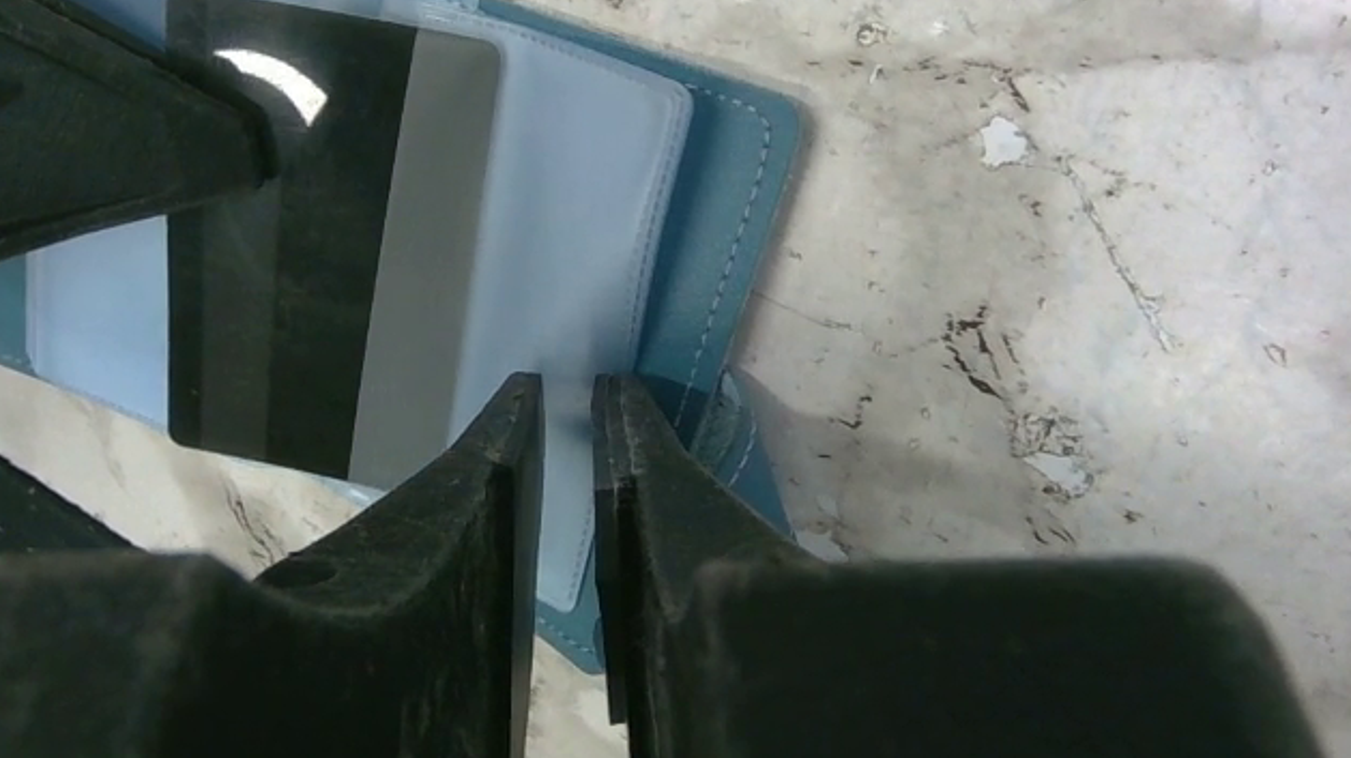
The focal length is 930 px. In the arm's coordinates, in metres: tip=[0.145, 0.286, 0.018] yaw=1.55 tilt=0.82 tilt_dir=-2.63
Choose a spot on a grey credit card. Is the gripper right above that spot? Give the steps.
Grey credit card: pixel (321, 263)
Spot straight below the gripper: (602, 377)
Gap right in the picture ≈ -0.047 m
Gap up in the picture ≈ 0.018 m
Picture right, in the arm's axes = (cos(yaw), sin(yaw)) = (cos(1.55), sin(1.55)) = (0.021, 1.000)
Picture up, in the arm's axes = (-sin(yaw), cos(yaw)) = (-1.000, 0.021)
Move = gap right × picture right + gap up × picture up = -0.047 × (0.021, 1.000) + 0.018 × (-1.000, 0.021) = (-0.019, -0.047) m
New position = tip + move = (0.145, 0.286) + (-0.019, -0.047) = (0.126, 0.239) m
Length of the move = √((-0.019)² + (-0.047)²) = 0.051 m
Lined up (within 0.02 m)? 0.051 ≥ 0.02, so no
